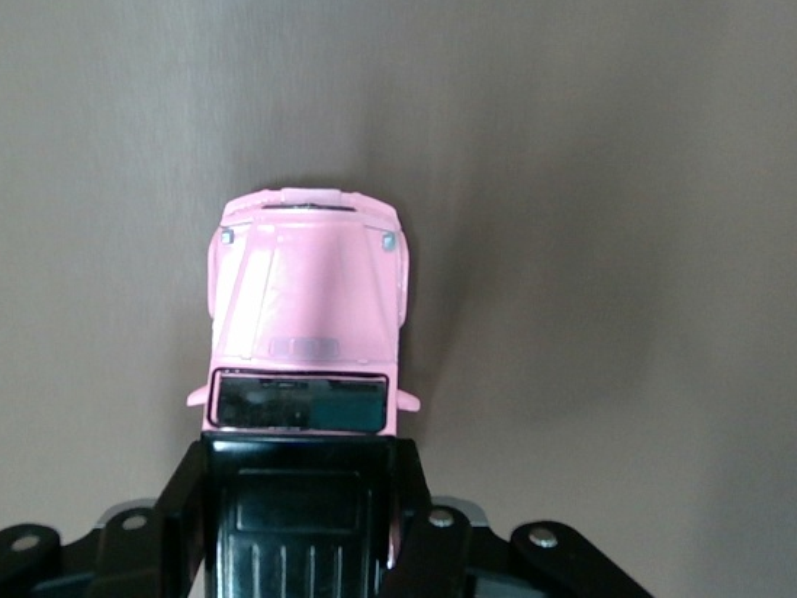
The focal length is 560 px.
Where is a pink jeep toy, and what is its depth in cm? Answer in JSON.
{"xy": [308, 263], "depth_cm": 13.5}
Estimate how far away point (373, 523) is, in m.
0.126
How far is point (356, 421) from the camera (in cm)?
12.7
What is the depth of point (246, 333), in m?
0.133
